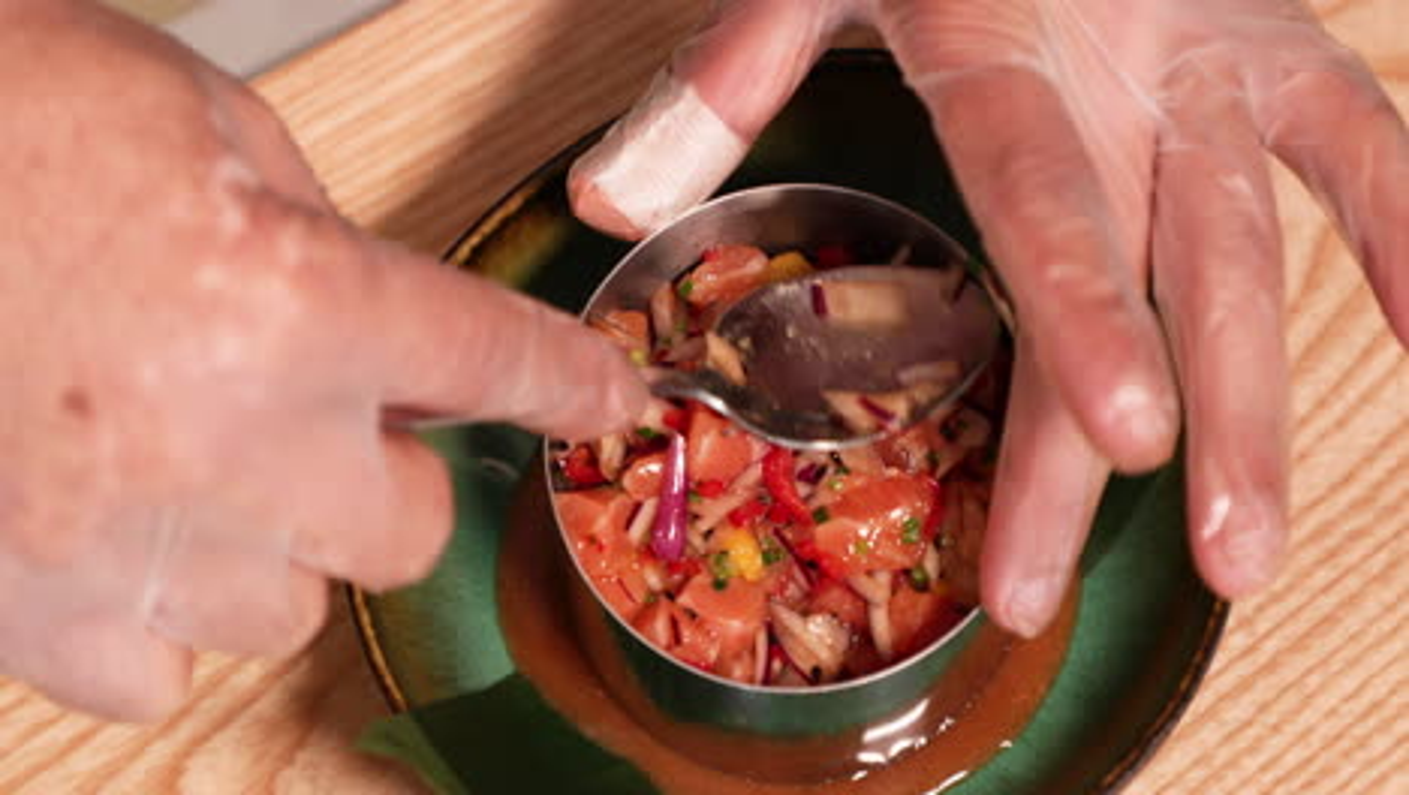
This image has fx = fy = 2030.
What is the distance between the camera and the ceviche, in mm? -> About 374 millimeters.
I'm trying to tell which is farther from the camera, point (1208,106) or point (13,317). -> Point (1208,106).
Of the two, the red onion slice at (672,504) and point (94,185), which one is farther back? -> The red onion slice at (672,504).
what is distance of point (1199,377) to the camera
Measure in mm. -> About 343 millimeters.
